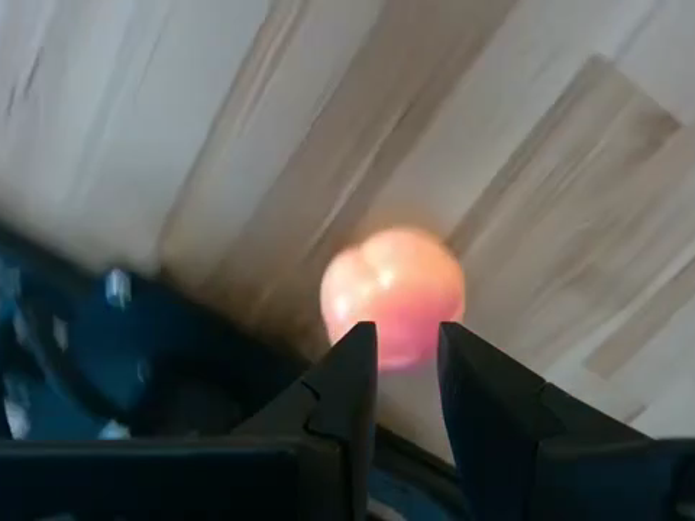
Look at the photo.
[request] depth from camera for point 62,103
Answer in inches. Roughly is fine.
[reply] 7 in.
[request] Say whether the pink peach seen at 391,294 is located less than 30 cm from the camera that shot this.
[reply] Yes.
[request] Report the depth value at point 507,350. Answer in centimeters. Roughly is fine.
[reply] 21 cm.
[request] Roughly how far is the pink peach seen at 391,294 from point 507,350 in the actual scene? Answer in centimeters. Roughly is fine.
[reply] 8 cm.
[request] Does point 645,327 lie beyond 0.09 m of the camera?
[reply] Yes.
